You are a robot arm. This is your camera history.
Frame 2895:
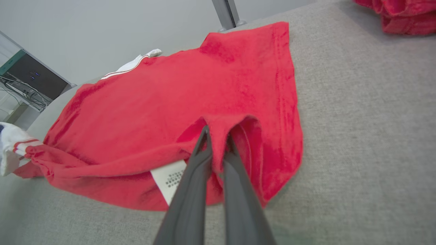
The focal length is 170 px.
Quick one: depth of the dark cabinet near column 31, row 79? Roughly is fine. I'd say 158cm.
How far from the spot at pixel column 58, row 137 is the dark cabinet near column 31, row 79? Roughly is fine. approx 209cm
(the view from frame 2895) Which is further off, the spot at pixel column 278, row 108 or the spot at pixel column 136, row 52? The spot at pixel column 136, row 52 is more distant.
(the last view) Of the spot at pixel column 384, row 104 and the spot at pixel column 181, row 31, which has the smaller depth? Looks like the spot at pixel column 384, row 104.
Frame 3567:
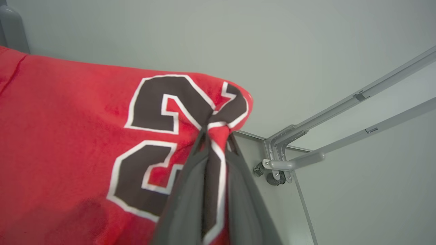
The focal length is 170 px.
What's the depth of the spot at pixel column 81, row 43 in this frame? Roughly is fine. Somewhere near 41cm.
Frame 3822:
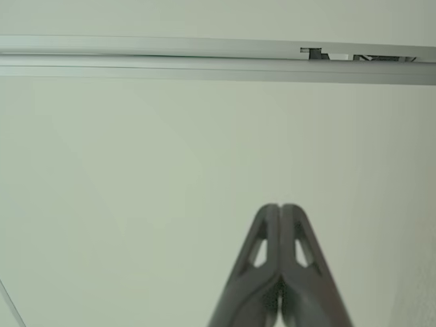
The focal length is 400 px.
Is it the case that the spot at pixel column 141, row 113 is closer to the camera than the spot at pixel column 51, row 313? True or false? true
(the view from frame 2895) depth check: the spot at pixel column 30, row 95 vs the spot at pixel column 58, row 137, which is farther My answer is the spot at pixel column 30, row 95.
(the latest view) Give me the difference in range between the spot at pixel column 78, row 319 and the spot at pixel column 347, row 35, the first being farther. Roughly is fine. Just about 51cm.
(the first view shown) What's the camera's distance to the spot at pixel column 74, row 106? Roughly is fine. 32cm or so.
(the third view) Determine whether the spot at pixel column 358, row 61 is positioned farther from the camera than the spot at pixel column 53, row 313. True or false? false
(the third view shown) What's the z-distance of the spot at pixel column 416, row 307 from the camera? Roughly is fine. 39cm from the camera.
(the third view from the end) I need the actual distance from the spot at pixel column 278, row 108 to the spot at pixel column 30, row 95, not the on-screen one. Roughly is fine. Approximately 239cm.
